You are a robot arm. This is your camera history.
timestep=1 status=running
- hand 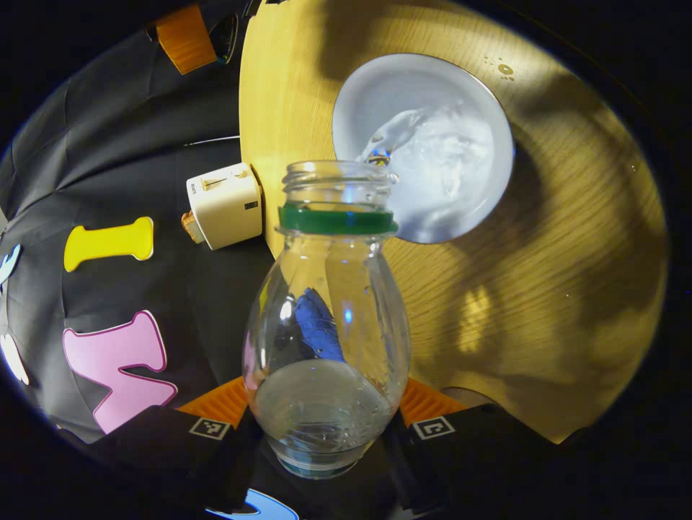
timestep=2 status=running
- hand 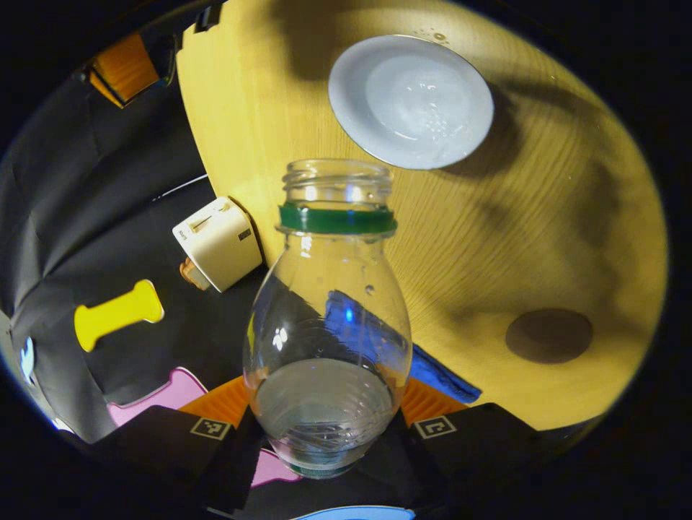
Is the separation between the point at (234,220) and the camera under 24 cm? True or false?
false
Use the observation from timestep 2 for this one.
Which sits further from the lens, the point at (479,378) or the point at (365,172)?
point at (479,378)
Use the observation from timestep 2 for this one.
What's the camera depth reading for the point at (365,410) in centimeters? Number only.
6.4
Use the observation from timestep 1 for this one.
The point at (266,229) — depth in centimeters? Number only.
49.9
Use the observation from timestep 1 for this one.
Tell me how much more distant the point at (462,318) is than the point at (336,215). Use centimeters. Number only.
8.2
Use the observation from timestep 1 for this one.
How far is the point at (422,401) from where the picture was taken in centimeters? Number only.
8.1
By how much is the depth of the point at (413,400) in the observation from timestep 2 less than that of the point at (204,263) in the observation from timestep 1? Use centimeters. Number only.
35.6
